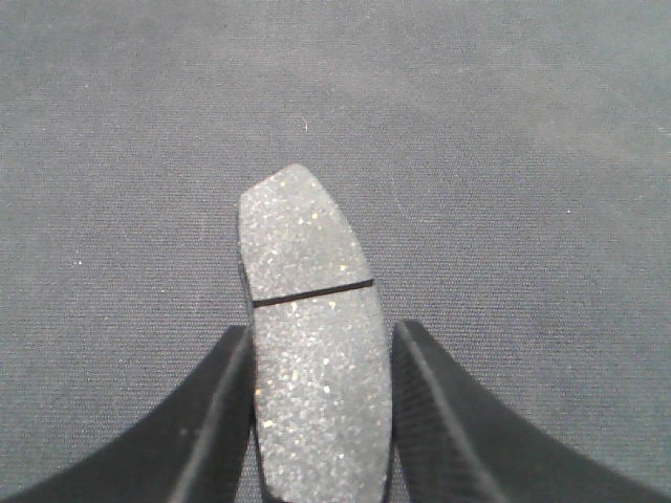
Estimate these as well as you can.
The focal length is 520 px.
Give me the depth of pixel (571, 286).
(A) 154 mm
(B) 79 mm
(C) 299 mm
C
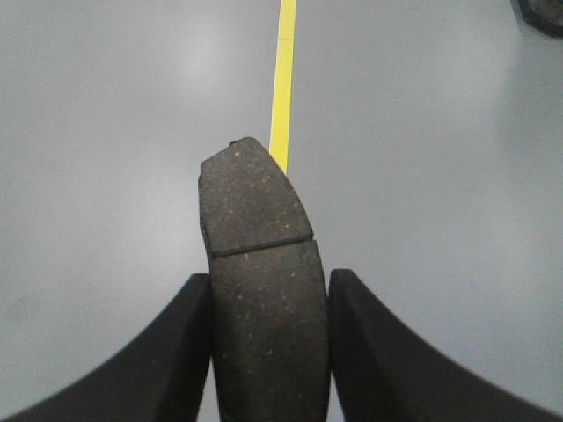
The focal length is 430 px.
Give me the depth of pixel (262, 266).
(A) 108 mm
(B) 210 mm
A
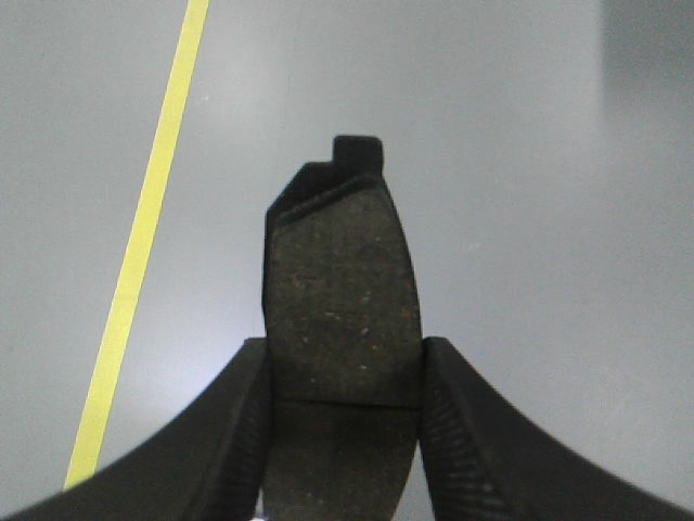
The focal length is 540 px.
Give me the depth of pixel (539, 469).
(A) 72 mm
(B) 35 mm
A
